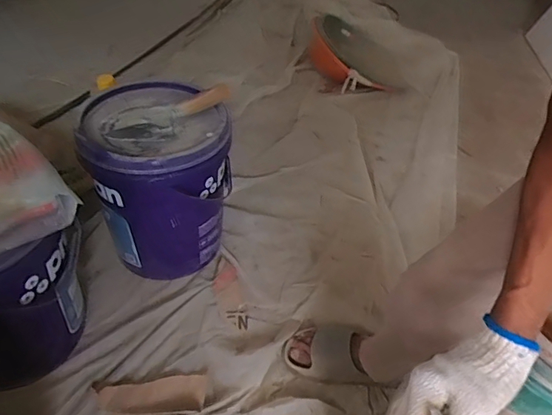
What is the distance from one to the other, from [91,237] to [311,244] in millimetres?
557

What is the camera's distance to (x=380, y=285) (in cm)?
106.7

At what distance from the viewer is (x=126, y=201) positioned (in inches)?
33.31

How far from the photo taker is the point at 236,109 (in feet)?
4.91

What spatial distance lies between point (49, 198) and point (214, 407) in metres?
0.48

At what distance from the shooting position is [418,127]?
1.57 m

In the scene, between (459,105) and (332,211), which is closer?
(332,211)

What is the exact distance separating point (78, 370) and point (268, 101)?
1.07 m

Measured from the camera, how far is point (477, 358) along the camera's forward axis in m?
0.40

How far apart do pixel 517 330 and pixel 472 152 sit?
1226 mm

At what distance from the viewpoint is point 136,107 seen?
0.93 m

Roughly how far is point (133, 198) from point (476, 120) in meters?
1.28

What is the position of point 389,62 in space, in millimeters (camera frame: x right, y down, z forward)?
(471, -600, 1834)

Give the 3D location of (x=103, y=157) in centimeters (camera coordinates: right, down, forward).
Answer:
(-30.6, -8.8, 78.3)

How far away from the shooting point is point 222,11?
2047 millimetres

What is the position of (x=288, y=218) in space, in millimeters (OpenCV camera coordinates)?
(34, 31, 1215)

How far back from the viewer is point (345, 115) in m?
1.58

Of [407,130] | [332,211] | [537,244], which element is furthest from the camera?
[407,130]

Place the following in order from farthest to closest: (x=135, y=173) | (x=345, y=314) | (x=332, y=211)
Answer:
(x=332, y=211) > (x=345, y=314) > (x=135, y=173)

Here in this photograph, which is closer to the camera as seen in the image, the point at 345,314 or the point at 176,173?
the point at 176,173

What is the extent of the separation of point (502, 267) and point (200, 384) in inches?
24.08

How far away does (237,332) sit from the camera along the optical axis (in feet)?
3.17

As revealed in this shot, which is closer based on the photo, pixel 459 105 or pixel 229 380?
pixel 229 380
